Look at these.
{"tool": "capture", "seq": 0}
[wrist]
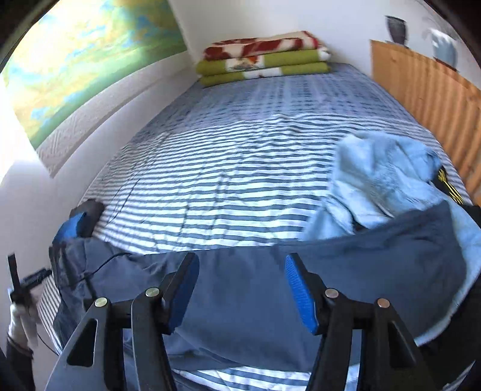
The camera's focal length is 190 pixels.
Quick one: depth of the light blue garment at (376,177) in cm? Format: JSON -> {"estimate_cm": 26.6}
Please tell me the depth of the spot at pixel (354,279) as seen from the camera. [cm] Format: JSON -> {"estimate_cm": 18.7}
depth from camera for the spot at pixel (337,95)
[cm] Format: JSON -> {"estimate_cm": 59.5}
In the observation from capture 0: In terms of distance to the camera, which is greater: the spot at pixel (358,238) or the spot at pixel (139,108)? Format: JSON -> {"estimate": "spot at pixel (139,108)"}
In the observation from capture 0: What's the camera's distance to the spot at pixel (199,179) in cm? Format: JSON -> {"estimate_cm": 44.4}
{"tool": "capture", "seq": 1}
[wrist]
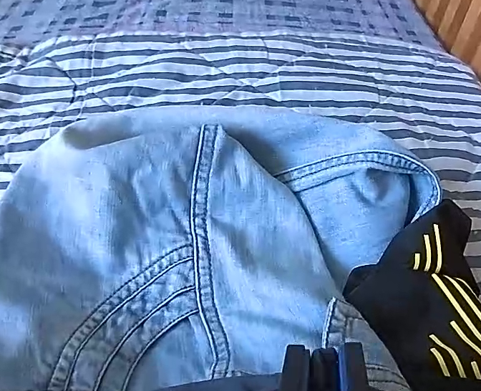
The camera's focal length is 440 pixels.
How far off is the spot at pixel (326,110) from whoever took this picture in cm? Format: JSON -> {"estimate_cm": 37.9}
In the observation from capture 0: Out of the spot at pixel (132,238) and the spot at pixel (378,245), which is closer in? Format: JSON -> {"estimate": "spot at pixel (378,245)"}
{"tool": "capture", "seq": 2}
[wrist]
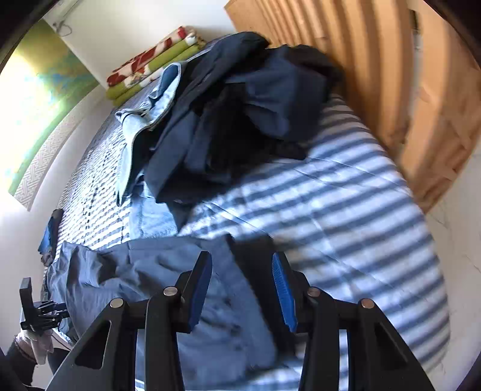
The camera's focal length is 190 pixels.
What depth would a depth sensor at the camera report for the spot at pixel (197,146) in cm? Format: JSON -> {"estimate_cm": 17.0}
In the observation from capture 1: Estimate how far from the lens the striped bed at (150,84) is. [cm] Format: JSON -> {"estimate_cm": 39.5}
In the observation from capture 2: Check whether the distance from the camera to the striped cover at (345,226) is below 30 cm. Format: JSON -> {"estimate": true}
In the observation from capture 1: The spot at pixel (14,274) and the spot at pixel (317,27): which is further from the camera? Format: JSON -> {"estimate": "spot at pixel (317,27)"}
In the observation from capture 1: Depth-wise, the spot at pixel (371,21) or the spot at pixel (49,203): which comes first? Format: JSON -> {"estimate": "spot at pixel (49,203)"}
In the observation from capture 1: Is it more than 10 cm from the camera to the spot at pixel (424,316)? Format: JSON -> {"estimate": true}
